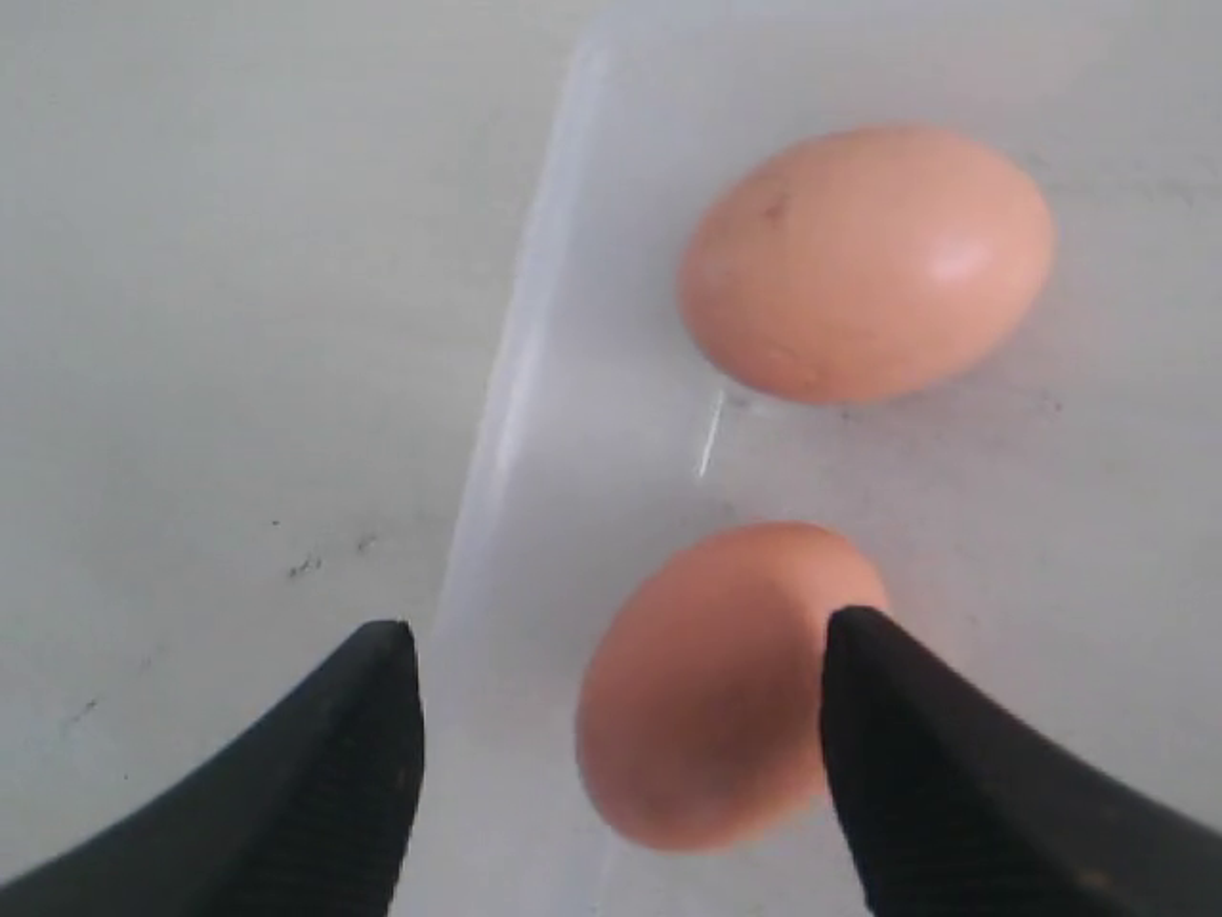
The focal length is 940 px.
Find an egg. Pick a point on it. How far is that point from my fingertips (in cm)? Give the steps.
Where the fingertips would meet: at (620, 683), depth ≈ 12.0 cm
Egg: at (697, 707), depth ≈ 13.9 cm
Forward = object depth - fingertip depth = 13.9 - 12.0 = 1.9 cm
Right of the fingertips ≈ 1.2 cm
Down from the fingertips ≈ 0.9 cm
Straight-line distance = sqrt(forward^2 + right^2 + down^2) = sqrt(1.9^2 + 1.2^2 + 0.9^2) = 2.4 cm
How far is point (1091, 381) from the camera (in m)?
0.155
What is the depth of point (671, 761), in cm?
13.9
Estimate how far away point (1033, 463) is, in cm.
15.8
